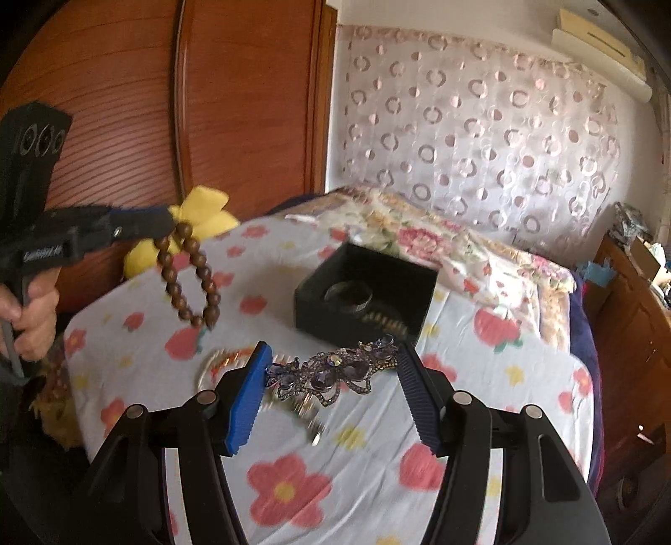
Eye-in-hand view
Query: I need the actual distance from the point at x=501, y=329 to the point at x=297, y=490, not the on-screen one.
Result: 0.314 m.
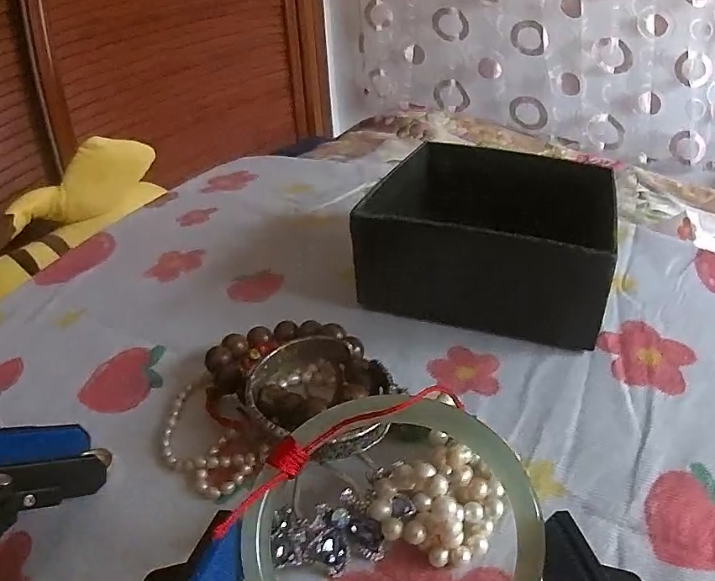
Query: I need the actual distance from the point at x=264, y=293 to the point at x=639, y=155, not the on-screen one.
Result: 1.962 m.
